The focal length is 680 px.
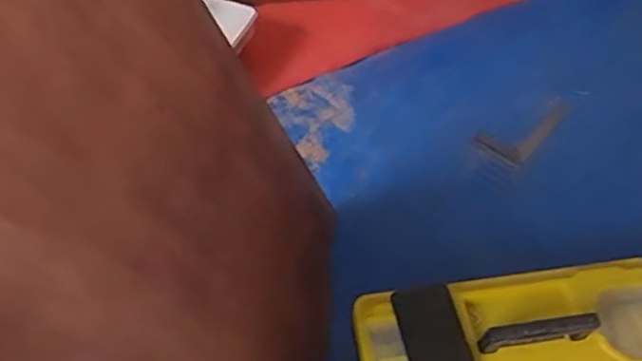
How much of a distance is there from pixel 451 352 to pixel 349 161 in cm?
48.2

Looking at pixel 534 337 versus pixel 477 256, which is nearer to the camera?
pixel 534 337

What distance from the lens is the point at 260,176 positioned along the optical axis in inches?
33.81

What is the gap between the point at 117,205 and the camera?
0.592 metres

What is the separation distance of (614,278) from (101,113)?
61.7 cm

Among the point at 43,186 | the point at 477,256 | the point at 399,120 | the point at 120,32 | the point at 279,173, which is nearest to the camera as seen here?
the point at 43,186

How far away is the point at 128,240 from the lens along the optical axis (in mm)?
596

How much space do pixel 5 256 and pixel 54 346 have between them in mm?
76

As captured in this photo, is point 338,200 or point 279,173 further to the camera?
point 338,200

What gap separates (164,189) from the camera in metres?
0.664

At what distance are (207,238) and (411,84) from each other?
2.331ft

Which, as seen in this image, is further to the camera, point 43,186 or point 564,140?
point 564,140

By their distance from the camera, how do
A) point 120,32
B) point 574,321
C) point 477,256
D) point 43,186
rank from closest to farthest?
point 43,186 → point 120,32 → point 574,321 → point 477,256

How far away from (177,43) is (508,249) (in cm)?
61.9

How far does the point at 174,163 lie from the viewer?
0.687m

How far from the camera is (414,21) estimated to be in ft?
4.371

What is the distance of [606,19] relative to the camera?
133.5cm

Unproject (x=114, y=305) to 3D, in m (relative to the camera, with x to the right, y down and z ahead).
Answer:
(-0.171, 0.103, 0.560)

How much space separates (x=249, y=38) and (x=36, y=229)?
90.9 cm

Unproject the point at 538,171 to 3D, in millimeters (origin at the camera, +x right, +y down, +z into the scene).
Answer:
(369, -15, 1147)

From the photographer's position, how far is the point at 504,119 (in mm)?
1228

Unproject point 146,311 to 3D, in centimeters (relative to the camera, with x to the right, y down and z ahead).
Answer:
(-15.4, 11.5, 59.8)

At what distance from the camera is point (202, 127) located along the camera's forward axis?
2.499 feet
